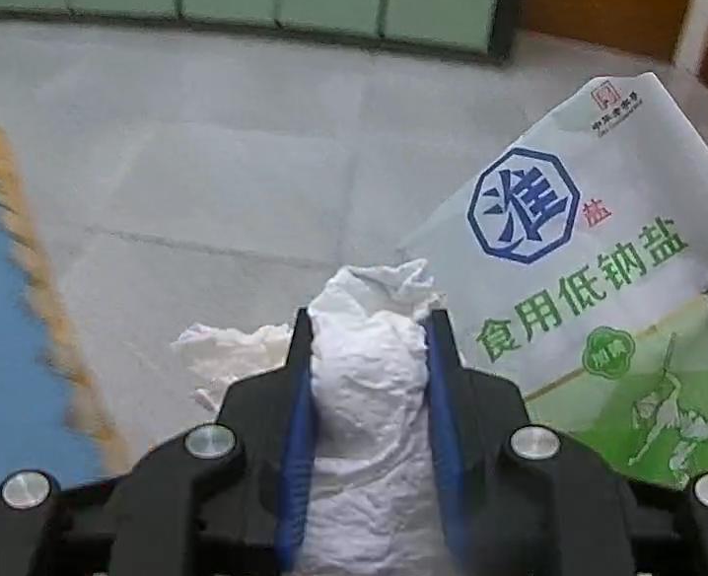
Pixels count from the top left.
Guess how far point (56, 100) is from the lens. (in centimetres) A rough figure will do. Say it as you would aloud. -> one hundred fifty centimetres
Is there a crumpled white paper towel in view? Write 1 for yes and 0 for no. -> 1
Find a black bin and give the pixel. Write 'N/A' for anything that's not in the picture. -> N/A
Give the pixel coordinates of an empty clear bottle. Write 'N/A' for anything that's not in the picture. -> N/A
